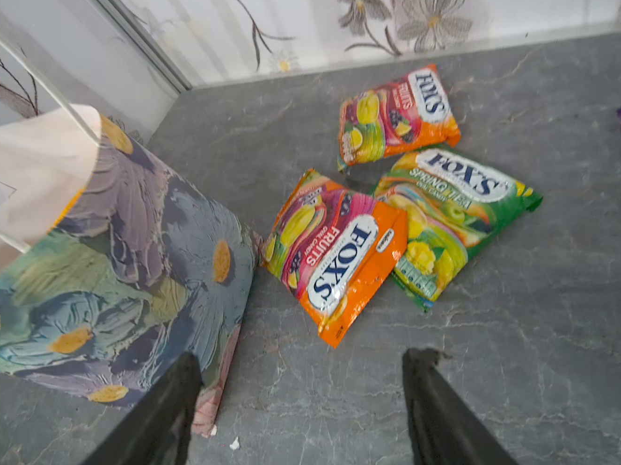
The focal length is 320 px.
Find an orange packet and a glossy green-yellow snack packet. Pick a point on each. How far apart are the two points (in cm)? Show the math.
Orange packet: pixel (337, 241), depth ~ 32.5 cm
Glossy green-yellow snack packet: pixel (461, 201), depth ~ 30.2 cm
Difference across the image ~ 12.1 cm
Depth difference = 32.5 - 30.2 = 2.3 cm
Straight-line distance = sqrt(difference across the image**2 + depth difference**2) = sqrt(12.1**2 + 2.3**2) = 12.3 cm
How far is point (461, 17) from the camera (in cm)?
41.8
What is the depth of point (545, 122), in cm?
33.2
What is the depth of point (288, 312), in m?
0.353
